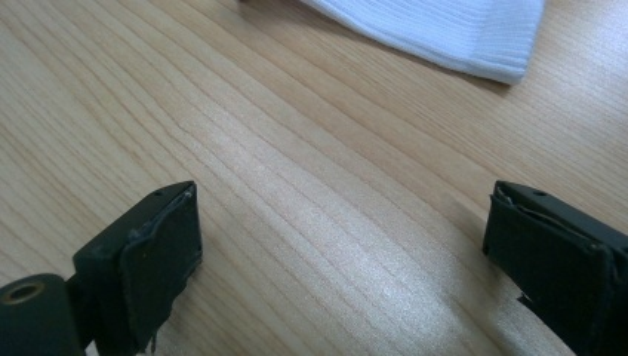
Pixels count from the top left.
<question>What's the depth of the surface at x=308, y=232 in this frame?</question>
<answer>That's 10.3 cm.</answer>
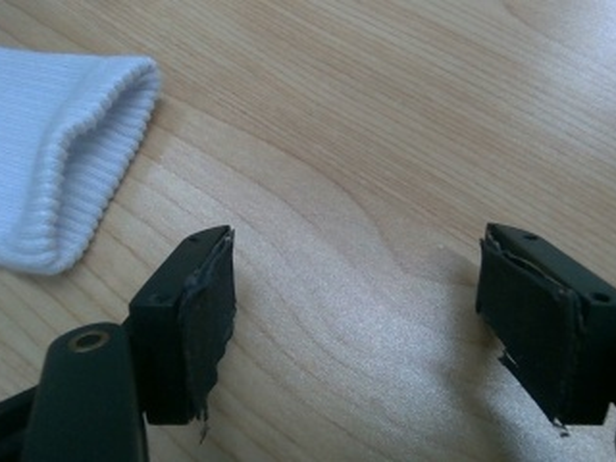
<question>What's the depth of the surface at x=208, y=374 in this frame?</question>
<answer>That's 7.5 cm.</answer>
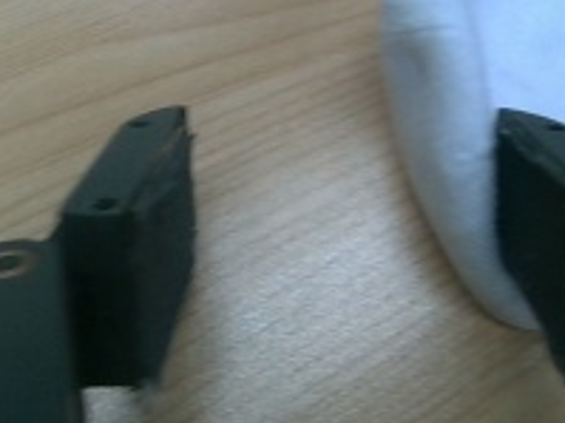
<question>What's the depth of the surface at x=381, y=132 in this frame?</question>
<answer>That's 11.7 cm.</answer>
